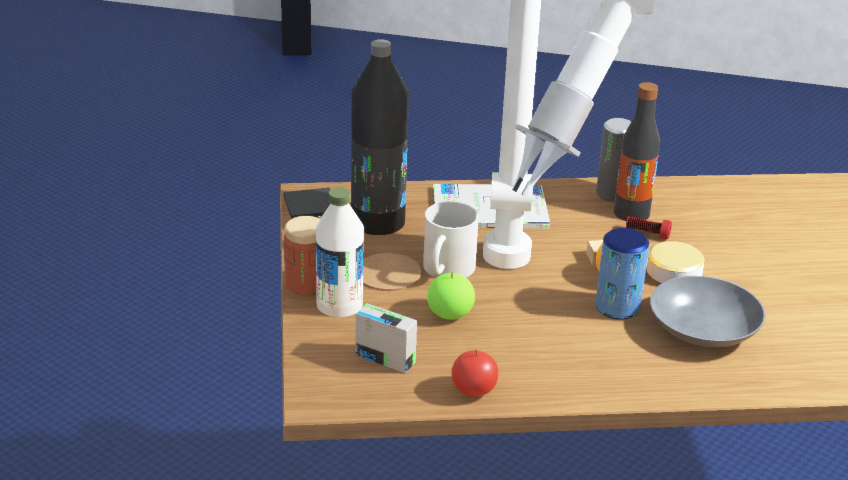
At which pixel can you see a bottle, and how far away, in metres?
[379,144], 2.073 metres

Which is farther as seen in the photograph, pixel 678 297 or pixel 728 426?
pixel 728 426

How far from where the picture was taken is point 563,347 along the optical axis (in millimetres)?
1919

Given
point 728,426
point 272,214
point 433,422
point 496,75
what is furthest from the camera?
point 496,75

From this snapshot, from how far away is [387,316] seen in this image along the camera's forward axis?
1.84 metres

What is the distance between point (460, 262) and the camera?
204.2cm

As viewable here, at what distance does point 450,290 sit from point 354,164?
0.995 feet

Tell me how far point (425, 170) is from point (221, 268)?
2.700 ft

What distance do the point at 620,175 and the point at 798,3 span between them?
287.3cm

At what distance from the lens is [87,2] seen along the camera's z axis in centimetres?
535.0

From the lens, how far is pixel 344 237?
1.90 meters

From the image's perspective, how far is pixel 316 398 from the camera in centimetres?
180.3

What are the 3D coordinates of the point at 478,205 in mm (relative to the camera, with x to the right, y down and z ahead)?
(90, -57, 2231)

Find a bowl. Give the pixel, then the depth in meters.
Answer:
(707, 310), 2.002 meters

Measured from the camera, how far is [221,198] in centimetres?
408.7

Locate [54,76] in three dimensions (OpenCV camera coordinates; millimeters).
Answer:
(-1301, -576, 4768)

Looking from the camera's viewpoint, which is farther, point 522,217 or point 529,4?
point 522,217

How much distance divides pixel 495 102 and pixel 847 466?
6.564 ft

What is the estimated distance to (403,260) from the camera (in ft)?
6.86
